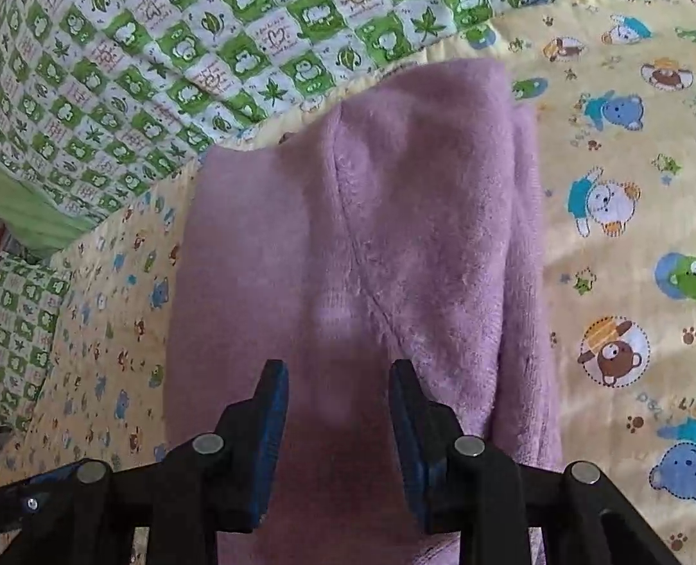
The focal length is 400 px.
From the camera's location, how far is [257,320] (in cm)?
19.8

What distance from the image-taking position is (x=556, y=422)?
0.142 metres

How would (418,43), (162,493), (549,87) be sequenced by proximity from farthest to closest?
(418,43) → (549,87) → (162,493)

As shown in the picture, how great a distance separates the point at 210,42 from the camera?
29.3 cm

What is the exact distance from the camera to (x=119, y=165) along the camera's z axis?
1.496 ft

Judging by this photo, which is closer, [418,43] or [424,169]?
[424,169]

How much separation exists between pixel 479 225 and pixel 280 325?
10.2 centimetres

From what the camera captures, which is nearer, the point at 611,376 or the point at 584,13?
the point at 611,376

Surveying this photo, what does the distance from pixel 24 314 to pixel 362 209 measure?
73.3 centimetres

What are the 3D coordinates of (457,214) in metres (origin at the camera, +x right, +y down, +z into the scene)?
(0.041, -0.025, 0.143)

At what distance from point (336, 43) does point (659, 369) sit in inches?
12.79

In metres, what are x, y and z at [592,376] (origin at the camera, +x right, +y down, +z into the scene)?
(0.104, 0.040, 0.141)

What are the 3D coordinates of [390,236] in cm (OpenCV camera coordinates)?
(1.7, -1.8, 15.8)

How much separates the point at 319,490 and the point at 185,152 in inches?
16.11

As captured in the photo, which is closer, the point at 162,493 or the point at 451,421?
the point at 162,493

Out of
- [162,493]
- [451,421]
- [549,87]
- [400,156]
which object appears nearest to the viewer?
[162,493]

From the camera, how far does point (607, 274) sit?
14.8 cm

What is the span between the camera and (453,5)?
24.1 centimetres

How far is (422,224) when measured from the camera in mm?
151

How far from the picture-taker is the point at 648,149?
0.142 m

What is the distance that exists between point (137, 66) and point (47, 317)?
1.718 feet

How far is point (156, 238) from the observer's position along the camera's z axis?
0.423 meters

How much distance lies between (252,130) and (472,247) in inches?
11.71
